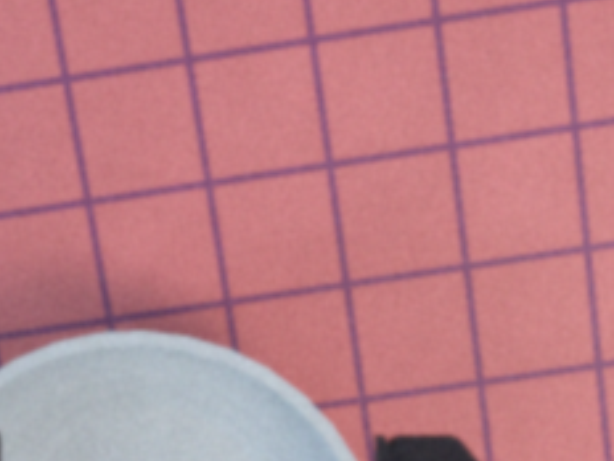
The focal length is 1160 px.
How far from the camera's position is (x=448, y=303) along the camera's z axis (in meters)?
0.287

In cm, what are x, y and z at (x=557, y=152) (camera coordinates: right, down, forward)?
(6.0, -1.8, 28.3)

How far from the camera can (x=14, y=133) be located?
0.278m

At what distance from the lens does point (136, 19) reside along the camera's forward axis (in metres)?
0.275

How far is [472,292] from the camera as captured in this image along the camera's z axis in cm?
28.7

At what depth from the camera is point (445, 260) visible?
28.6 cm

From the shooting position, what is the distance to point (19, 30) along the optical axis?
0.901 ft

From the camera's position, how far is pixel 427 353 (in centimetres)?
28.8

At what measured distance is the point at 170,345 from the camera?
0.813ft

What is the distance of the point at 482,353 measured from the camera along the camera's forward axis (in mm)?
289
